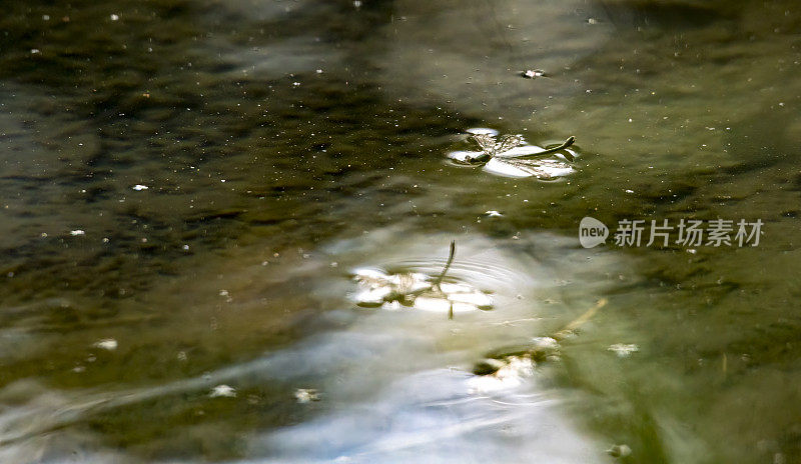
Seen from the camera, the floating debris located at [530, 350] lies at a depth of 626 mm.
